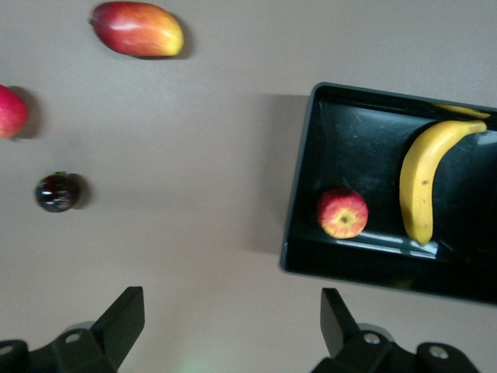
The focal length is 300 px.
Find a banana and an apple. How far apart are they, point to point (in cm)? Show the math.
Banana: pixel (422, 175), depth ≈ 40.9 cm
Apple: pixel (342, 213), depth ≈ 40.8 cm
Gap across the image ≈ 12.3 cm
Depth gap = 40.9 − 40.8 = 0.1 cm
Distance = √(gap across the image² + depth gap²) = √(12.3² + 0.1²) = 12.3 cm
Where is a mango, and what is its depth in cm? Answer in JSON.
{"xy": [137, 29], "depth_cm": 37.7}
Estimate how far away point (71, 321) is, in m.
0.57
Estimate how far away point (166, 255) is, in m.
0.52
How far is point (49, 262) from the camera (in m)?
0.54
